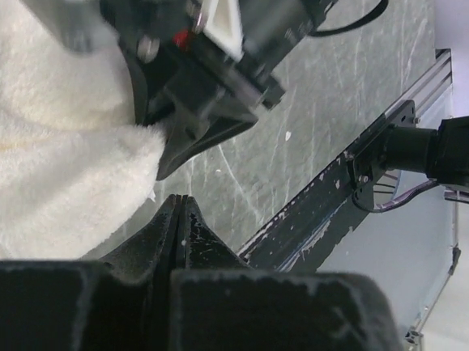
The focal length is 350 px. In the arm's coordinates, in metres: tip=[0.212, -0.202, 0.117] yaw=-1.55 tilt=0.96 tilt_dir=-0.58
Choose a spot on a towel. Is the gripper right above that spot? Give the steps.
Towel: pixel (7, 110)
Going straight down, the gripper lands at: (119, 178)
Error right in the image ≈ -0.047 m
Error up in the image ≈ 0.037 m
Image right, in the arm's axes = (cos(yaw), sin(yaw)) = (cos(-1.55), sin(-1.55)) = (0.021, -1.000)
Image up, in the arm's axes = (-sin(yaw), cos(yaw)) = (1.000, 0.021)
Move = error right × image right + error up × image up = -0.047 × (0.021, -1.000) + 0.037 × (1.000, 0.021) = (0.036, 0.048) m
New position = tip + move = (0.212, -0.202) + (0.036, 0.048) = (0.248, -0.154) m
Distance to move = √(0.036² + 0.048²) = 0.060 m
Lined up (within 0.02 m)? 0.060 ≥ 0.02, so no
